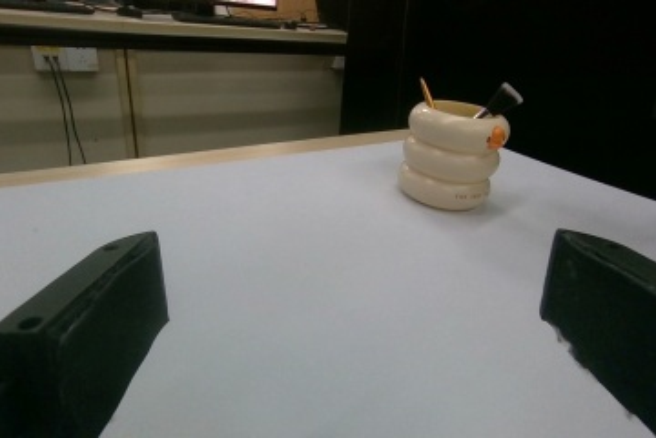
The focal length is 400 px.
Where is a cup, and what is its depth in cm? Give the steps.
Location: (454, 141)
Opposite edges: (407, 140), (495, 169)
Span in pixels = √((495 − 407)² + (169 − 140)²) = 93 px
Physical span ≈ 9.4 cm
Depth = focal length × physical span ÷ span in pixels = 400 × 9.4 ÷ 93 = 40.4 cm
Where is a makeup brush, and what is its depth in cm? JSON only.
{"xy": [507, 97], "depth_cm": 39.5}
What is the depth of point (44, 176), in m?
0.444
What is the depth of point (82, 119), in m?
1.301
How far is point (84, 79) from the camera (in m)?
1.256
